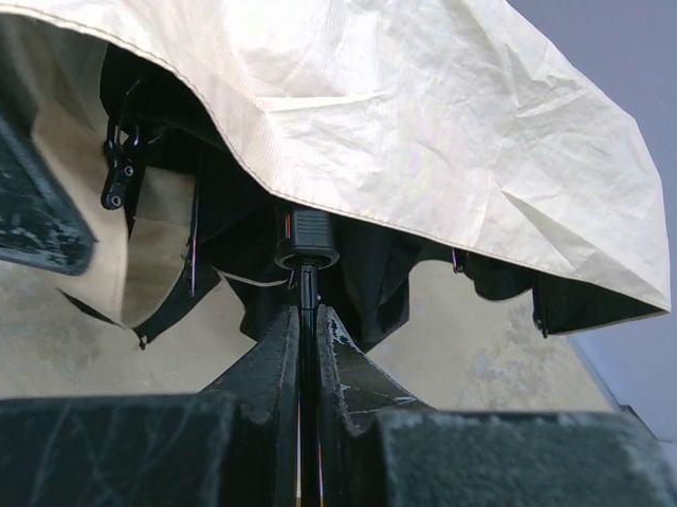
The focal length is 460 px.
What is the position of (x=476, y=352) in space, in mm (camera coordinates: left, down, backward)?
(-169, 122, -571)

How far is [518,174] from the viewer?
0.202 metres

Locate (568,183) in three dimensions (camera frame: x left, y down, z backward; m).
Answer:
(-0.104, -0.032, -0.212)

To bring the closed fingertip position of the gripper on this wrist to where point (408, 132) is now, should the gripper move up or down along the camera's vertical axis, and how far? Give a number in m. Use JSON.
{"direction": "up", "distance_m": 0.073}

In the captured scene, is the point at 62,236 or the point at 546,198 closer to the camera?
the point at 62,236

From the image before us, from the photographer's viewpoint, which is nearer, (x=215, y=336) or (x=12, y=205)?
(x=12, y=205)

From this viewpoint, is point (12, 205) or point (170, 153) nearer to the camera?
point (12, 205)

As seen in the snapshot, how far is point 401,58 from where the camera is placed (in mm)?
172

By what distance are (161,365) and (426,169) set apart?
1.109 feet

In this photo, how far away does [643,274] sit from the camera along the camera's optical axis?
0.709 feet

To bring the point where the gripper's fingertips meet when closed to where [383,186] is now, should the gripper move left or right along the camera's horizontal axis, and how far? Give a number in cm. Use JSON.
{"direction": "right", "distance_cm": 2.5}

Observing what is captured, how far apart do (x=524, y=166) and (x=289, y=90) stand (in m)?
0.112

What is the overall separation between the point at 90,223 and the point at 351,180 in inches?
3.40

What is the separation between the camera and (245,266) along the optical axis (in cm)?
18.5

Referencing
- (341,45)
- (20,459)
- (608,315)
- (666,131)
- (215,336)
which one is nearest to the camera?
(20,459)

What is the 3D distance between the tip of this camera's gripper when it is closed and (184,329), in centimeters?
31.9

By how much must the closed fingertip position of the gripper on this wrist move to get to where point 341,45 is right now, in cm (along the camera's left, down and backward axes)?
(-1.0, -9.9, -1.0)

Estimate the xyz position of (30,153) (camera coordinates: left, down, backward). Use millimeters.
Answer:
(81, -26, -115)

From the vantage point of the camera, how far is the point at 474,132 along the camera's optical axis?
19.0 cm

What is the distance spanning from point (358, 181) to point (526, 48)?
3.80 inches

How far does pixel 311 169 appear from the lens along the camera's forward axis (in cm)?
14.4

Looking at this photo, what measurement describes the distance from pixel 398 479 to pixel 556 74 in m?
0.205

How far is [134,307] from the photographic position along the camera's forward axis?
6.97 inches

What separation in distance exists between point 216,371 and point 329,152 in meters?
0.338

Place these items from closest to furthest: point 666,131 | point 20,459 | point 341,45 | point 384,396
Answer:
point 20,459, point 384,396, point 341,45, point 666,131

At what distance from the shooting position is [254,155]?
5.20 inches

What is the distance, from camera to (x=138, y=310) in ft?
0.586
